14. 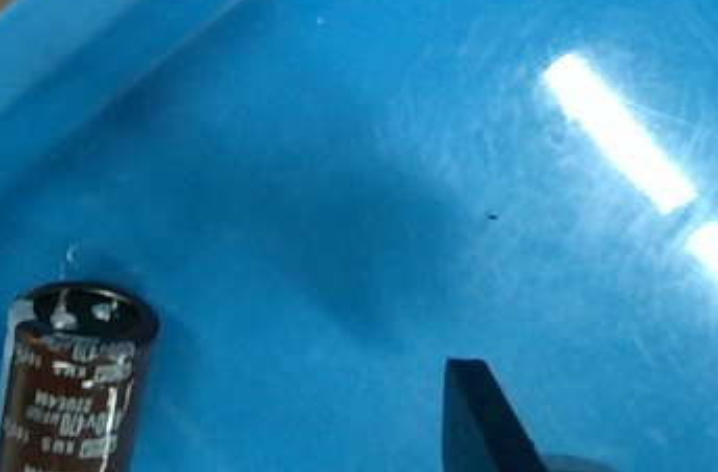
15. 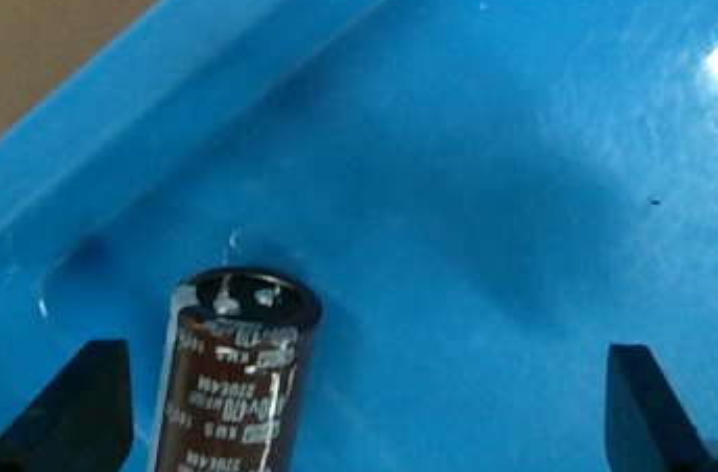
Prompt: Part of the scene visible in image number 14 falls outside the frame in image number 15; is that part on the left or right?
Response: Right.

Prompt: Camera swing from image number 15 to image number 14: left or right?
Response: Right.

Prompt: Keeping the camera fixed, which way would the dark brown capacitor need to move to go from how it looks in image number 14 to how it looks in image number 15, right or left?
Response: Right.

